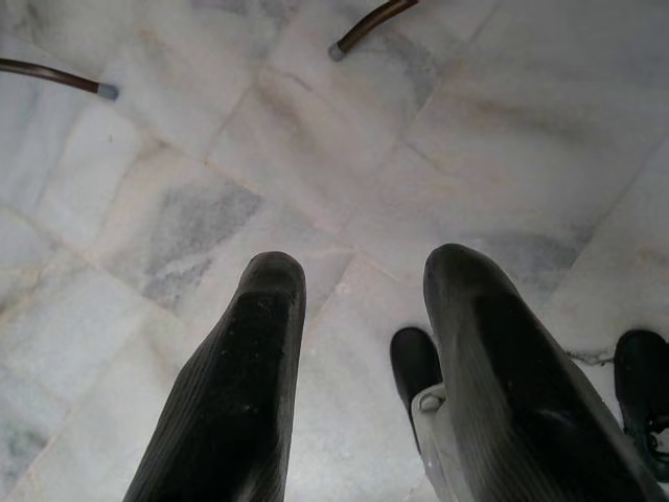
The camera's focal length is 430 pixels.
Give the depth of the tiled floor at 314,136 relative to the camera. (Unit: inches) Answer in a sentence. Looking through the camera, the tiled floor at 314,136 is about 27.8 inches away.
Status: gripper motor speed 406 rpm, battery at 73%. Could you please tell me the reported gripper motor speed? 406 rpm
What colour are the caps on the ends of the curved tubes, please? Grey
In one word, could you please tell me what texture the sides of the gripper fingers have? Ribbed
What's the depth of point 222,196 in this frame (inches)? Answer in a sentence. The distance from the camera to point 222,196 is 28.4 inches.
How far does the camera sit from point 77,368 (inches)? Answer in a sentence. The distance from the camera to point 77,368 is 28.9 inches.
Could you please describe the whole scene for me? The camera looks down at a stone-tiled floor, with two dark gripper fingers reaching in from the bottom. Two curved brown tubes with capped ends, which look like furniture legs, are near the top left. Black footwear is partly visible at the lower right.
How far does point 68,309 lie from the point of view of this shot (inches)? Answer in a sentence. The picture puts point 68,309 at a depth of 29.5 inches.
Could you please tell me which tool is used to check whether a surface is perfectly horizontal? A spirit level
